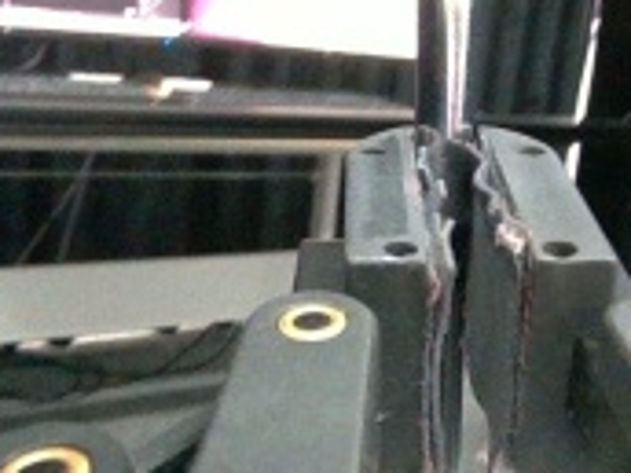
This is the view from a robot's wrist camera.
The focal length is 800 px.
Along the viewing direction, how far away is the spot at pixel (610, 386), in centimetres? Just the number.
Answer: 7
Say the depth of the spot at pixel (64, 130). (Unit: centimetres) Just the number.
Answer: 91
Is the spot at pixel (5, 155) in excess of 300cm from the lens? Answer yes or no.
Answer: no
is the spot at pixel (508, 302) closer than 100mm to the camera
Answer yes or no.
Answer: yes
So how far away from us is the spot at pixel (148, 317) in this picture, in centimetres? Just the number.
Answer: 163
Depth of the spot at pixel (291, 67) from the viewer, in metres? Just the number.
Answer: 1.68
